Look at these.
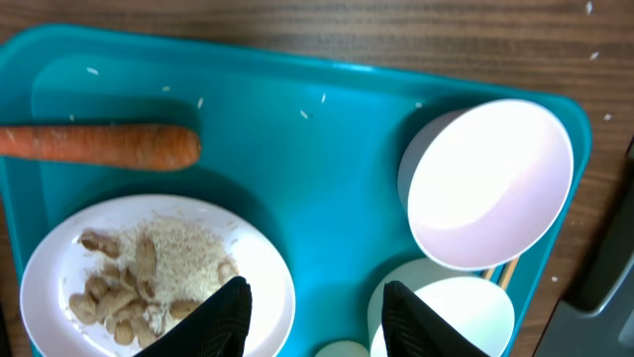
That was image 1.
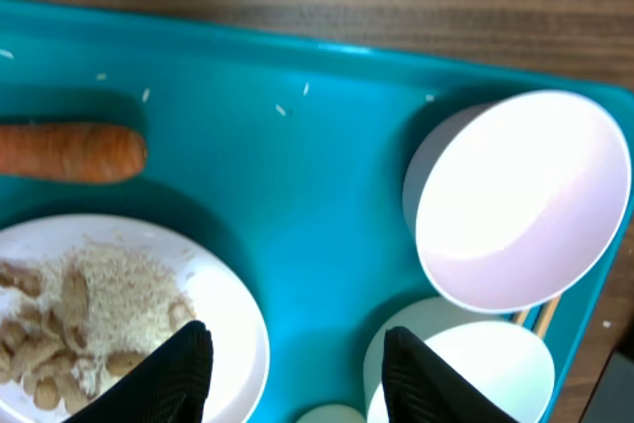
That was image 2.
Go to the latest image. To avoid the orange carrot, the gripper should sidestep right.
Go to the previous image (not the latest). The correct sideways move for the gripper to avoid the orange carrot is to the right.
